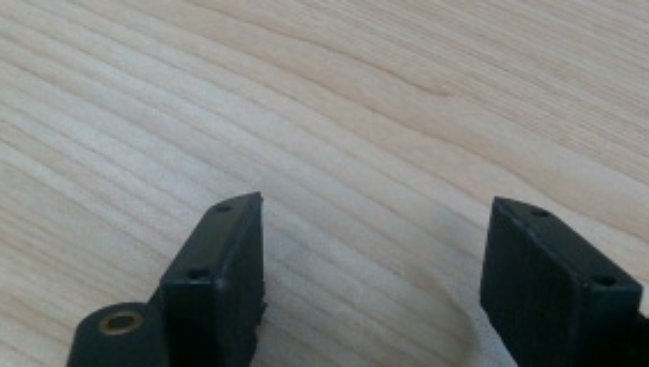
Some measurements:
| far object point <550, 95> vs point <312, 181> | Point <550, 95>. |
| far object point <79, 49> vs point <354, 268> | Point <79, 49>. |
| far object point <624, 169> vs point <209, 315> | Point <624, 169>. |
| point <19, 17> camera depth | 14.0 cm. |
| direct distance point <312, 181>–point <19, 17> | 9.4 cm. |
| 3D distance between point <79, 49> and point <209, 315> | 10.2 cm. |
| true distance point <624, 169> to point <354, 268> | 8.4 cm. |
